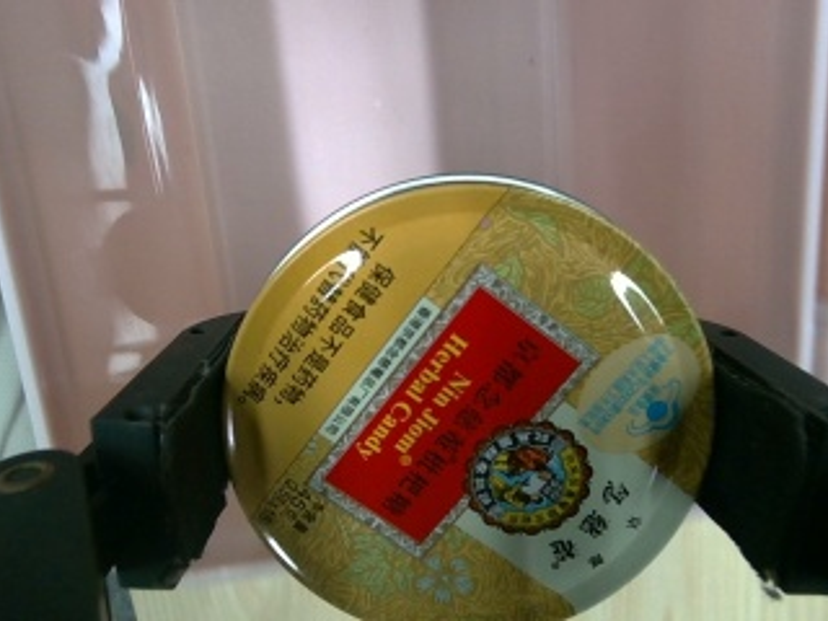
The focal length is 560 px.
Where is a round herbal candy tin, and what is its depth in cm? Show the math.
Location: (469, 381)
Opposite edges: (228, 397), (710, 397)
Size in the image = 710 − 228 = 482 px
Physical size ≈ 6.0 cm
Distance from the camera = focal length × physical size ÷ size in the image = 560 × 6.0 ÷ 482 = 7.0 cm
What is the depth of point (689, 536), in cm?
27.4
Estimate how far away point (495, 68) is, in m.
0.222
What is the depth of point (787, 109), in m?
0.235
